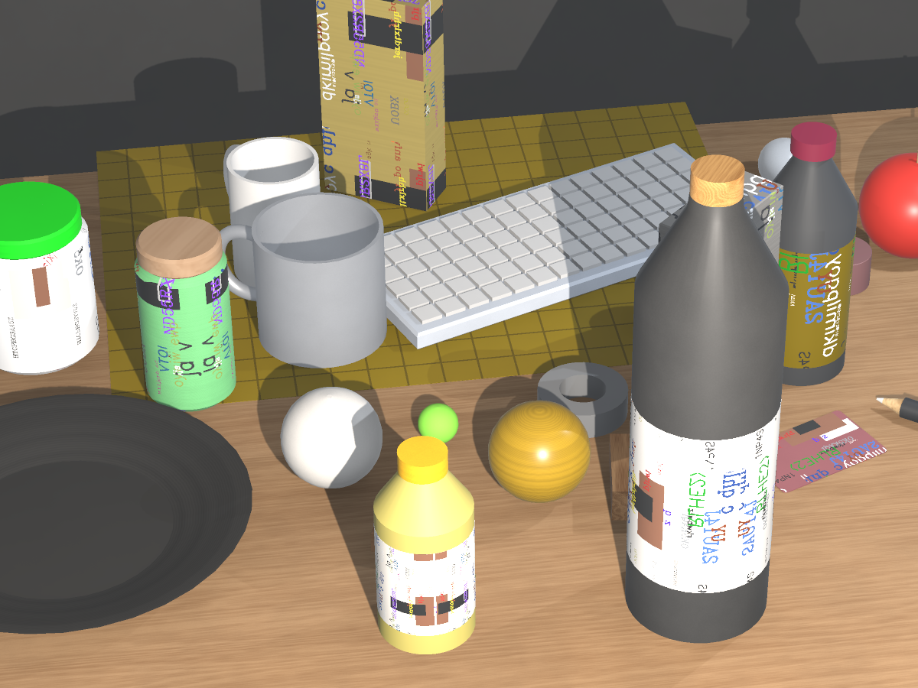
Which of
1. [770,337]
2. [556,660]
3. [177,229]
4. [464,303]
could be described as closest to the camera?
[770,337]

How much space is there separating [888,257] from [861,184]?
0.102m

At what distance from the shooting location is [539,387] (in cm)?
179.2

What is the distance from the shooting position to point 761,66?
7.998 feet

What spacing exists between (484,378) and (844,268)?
0.259 m

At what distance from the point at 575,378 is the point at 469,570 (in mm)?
258

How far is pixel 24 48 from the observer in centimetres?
232.9

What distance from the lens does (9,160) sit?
239.2 cm

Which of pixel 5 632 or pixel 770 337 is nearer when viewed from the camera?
pixel 770 337

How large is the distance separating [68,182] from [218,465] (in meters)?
0.410

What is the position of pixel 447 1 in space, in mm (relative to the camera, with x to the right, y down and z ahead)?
(-10, -306, 2357)

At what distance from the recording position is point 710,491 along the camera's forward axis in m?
1.539

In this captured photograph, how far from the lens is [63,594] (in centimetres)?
164.5

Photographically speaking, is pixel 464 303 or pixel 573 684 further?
pixel 464 303

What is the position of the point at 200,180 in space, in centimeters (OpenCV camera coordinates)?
(-20.1, -12.7, 205.2)

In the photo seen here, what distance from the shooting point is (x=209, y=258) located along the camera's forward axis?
1.742m

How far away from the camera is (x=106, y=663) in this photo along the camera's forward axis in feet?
5.244

